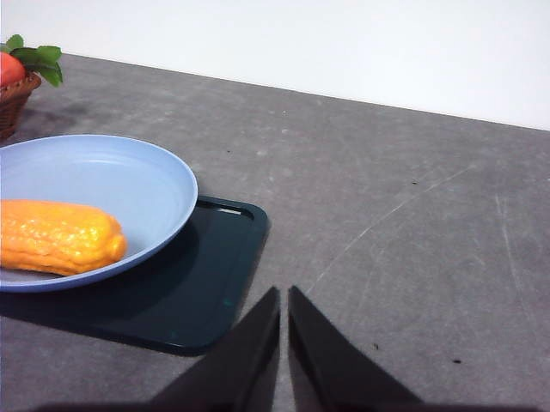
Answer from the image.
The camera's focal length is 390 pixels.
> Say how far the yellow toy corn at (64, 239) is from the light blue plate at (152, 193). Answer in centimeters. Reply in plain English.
Straight line: 12.2 cm.
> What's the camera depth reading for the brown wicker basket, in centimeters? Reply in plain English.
It's 39.7 cm away.
